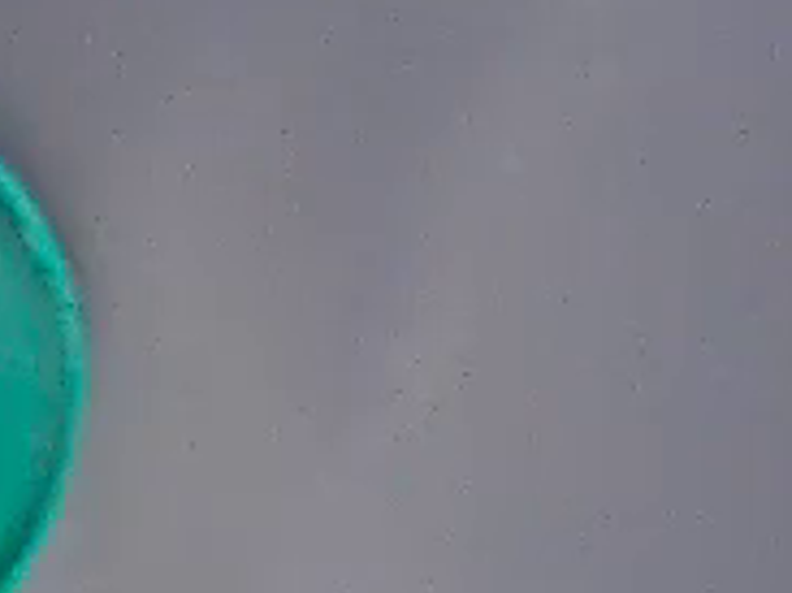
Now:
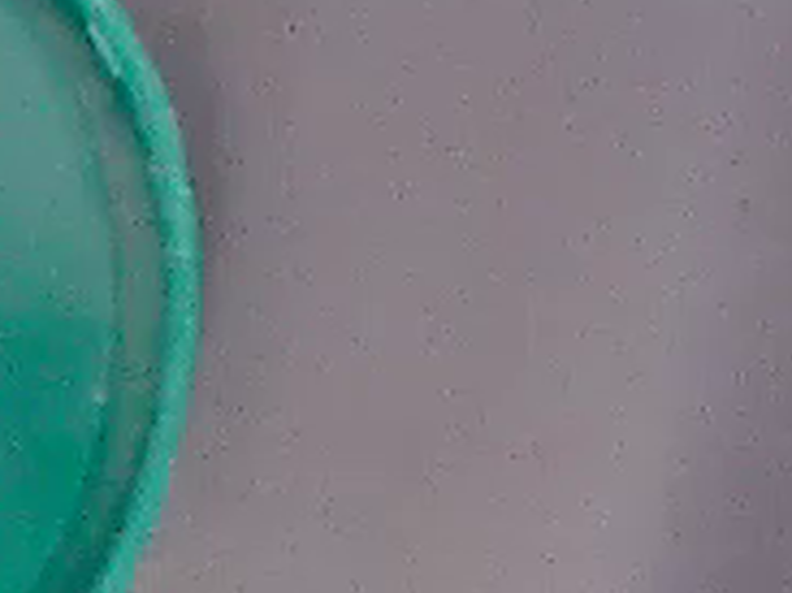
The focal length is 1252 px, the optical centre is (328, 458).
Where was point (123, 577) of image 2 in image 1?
[39, 528]
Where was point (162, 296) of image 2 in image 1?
[58, 375]
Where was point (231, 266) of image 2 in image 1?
[95, 356]
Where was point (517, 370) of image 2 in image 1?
[255, 412]
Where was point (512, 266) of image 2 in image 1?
[254, 353]
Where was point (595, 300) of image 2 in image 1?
[302, 371]
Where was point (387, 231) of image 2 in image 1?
[182, 335]
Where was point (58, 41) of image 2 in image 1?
out of view
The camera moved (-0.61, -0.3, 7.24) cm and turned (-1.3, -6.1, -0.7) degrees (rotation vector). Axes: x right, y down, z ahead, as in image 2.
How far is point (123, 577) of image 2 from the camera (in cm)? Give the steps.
Match in image 1: (39, 528)
Lens distortion: too large to triangulate
Depth by eye ≈ 8.4 cm
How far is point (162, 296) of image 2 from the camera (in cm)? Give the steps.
Match in image 1: (58, 375)
Lens distortion: small
Without the rotation = (58, 375) rotated by (1.3, 6.1, 0.7) degrees = (196, 346)
Parallax in y = 346 - 296 = 50 px
Pixels from centre = 346 - 458 = -112 px
Depth = (focal length · move down - pixels from centre · move ahead) / parallax = (1252 · (-0.3) - (-112) · 7.24) / 50 = (-375.6 - (-810.88)) / 50 = 435.28 / 50 = 8.7 cm
